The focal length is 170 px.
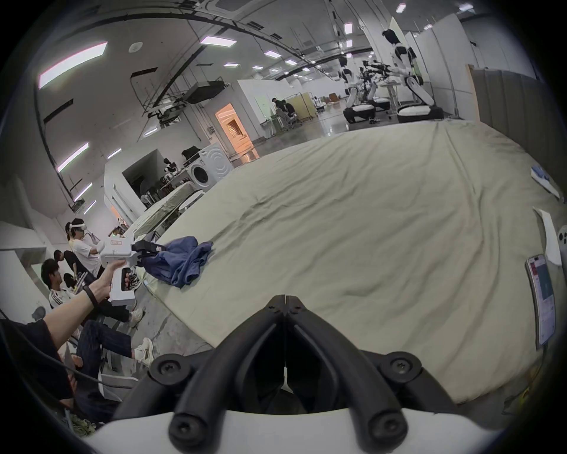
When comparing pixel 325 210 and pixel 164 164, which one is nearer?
pixel 325 210

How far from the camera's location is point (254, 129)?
6.694 meters

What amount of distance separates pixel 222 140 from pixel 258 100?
103.59 inches

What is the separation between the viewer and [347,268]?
24.0 cm

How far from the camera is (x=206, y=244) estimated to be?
1.462ft

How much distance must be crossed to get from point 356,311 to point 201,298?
309mm

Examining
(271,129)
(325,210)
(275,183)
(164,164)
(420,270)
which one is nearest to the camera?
(420,270)

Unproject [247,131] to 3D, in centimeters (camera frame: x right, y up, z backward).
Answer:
(-169.0, 444.2, -688.6)

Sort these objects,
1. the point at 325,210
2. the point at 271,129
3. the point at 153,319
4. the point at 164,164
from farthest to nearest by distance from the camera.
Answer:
1. the point at 271,129
2. the point at 164,164
3. the point at 153,319
4. the point at 325,210

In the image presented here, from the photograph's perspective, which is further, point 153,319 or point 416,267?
point 153,319

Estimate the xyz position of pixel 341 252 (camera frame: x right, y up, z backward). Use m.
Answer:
(0.097, -0.043, -0.269)

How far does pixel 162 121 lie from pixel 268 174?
8.222 m

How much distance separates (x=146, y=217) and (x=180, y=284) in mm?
1913

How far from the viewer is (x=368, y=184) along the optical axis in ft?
1.252

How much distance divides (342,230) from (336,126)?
14.339 feet

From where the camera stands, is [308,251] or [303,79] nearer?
[308,251]

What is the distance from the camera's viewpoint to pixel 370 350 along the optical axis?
0.139 metres

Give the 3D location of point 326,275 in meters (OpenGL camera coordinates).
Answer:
(0.066, -0.074, -0.249)

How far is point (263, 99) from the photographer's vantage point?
642.9cm

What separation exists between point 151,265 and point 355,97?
4228 millimetres

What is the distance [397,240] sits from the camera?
23.3 centimetres

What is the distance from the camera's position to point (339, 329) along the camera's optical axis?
0.579 feet

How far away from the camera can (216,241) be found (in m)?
0.488
